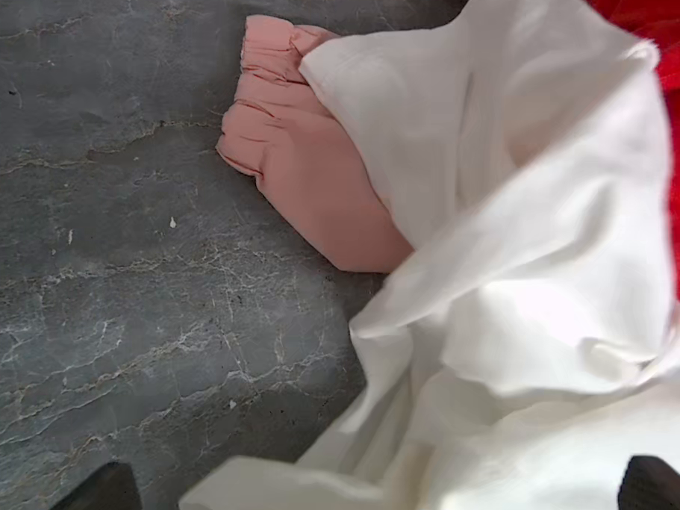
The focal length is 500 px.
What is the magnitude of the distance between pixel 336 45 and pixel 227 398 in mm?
162

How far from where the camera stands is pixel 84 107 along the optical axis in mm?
233

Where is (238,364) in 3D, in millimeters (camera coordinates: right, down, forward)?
(-44, 45, 234)

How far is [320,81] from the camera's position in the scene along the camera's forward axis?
0.241 metres

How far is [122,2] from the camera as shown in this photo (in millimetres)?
251

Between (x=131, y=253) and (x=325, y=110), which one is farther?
(x=325, y=110)

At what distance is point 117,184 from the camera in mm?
232

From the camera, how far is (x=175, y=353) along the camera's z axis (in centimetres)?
22.5

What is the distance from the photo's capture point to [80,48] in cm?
23.8

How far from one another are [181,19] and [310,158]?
3.97 inches

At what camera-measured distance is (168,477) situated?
214mm

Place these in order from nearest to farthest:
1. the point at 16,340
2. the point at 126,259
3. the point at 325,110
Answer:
the point at 16,340 < the point at 126,259 < the point at 325,110

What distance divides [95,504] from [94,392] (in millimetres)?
133

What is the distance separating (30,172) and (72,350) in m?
0.072

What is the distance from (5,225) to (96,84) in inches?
2.80

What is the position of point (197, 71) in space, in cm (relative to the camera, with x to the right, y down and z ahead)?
(-7.2, -8.9, 25.8)

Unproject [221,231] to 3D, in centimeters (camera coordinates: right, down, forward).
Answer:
(-5.5, -1.2, 24.4)

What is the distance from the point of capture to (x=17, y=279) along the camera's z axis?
0.210 m

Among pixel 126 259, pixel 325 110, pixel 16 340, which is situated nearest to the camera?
pixel 16 340

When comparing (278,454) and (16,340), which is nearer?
(16,340)

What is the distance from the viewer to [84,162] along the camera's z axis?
228mm

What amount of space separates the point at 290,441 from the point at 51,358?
4.02 inches

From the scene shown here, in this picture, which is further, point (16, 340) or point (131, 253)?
point (131, 253)
